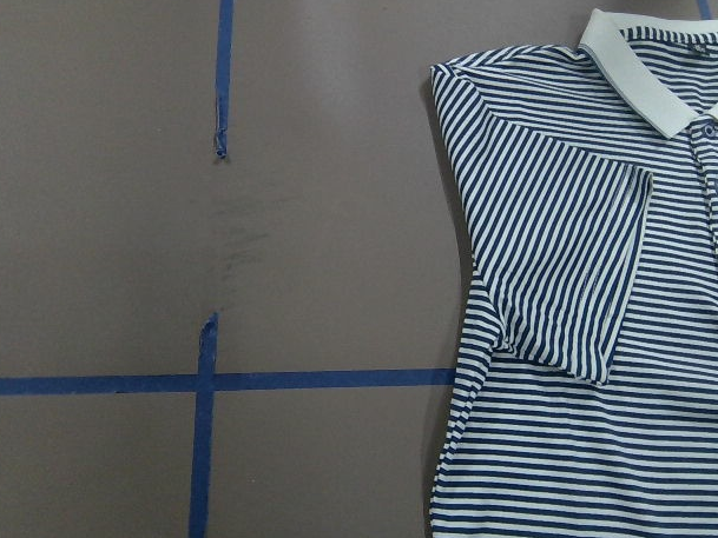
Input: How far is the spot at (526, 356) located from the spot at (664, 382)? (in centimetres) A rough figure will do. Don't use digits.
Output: nine centimetres
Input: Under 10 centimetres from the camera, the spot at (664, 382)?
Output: no
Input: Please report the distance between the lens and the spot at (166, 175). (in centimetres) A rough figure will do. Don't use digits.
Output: thirty-six centimetres
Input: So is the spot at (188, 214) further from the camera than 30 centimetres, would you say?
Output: yes
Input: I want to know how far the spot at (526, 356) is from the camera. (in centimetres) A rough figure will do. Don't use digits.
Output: thirty-four centimetres
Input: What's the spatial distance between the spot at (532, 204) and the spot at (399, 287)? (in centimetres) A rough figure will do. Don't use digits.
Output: eleven centimetres
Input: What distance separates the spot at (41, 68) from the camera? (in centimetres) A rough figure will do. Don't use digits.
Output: thirty-eight centimetres
